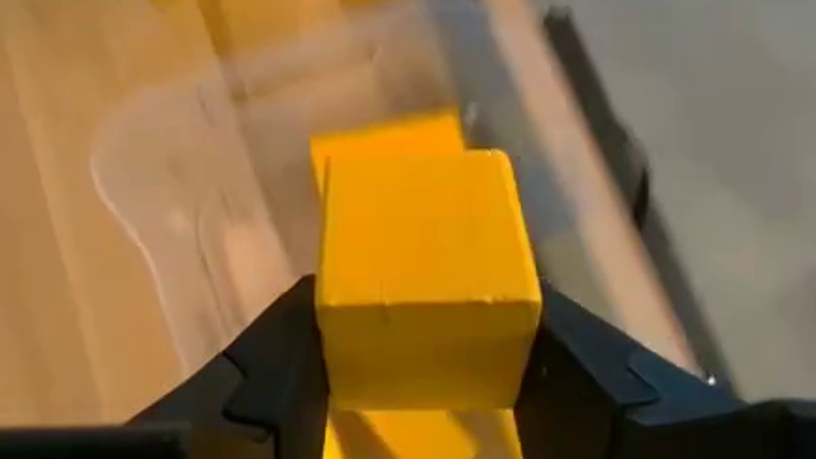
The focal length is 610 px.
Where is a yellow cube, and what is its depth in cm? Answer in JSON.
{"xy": [429, 286], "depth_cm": 8.1}
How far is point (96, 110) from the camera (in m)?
0.27
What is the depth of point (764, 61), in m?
0.87
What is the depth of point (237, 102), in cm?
27.5
